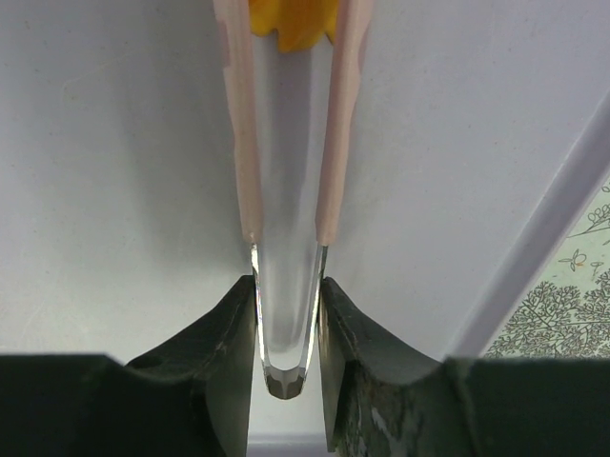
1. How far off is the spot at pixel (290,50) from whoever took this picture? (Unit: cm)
11.4 centimeters
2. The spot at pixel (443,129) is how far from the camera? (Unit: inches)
5.4 inches
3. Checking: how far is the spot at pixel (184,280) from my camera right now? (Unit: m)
0.155 meters
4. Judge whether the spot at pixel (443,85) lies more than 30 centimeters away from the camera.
No
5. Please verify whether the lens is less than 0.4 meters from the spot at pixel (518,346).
Yes
